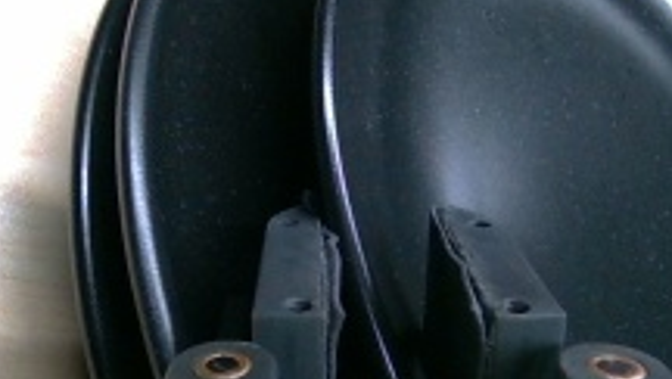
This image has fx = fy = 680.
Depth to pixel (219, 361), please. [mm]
72 millimeters.
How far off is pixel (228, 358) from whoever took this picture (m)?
0.072 meters.
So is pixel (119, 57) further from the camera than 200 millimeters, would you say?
No.
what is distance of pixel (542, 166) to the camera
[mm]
191 millimeters.
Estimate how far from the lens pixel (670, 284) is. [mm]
202 millimeters.
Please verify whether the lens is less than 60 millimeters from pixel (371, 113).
No.
